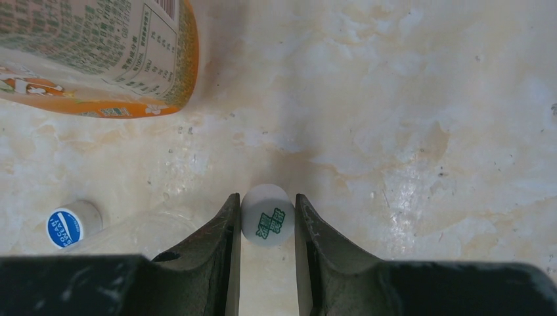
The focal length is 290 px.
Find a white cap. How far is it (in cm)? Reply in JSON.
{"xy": [267, 207], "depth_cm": 13.4}
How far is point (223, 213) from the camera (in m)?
0.112
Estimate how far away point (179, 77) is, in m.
0.130
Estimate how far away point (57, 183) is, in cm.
19.6
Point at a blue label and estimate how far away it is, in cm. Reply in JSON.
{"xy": [64, 230], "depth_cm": 18.0}
